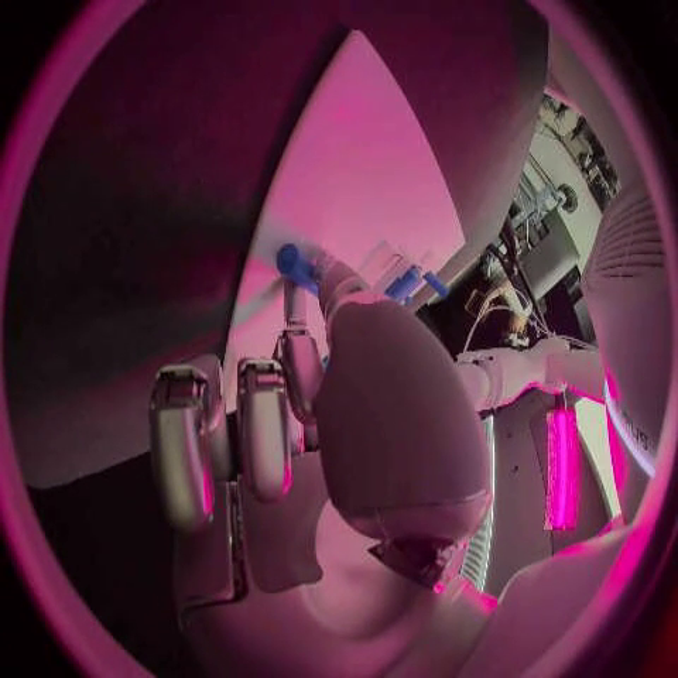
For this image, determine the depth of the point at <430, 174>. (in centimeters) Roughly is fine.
11 cm

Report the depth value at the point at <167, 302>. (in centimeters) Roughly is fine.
8 cm

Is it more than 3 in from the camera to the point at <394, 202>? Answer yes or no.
yes

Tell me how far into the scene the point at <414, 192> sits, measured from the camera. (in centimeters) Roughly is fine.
12 cm

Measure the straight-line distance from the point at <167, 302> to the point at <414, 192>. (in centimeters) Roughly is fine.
17 cm

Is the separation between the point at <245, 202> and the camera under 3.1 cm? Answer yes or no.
no

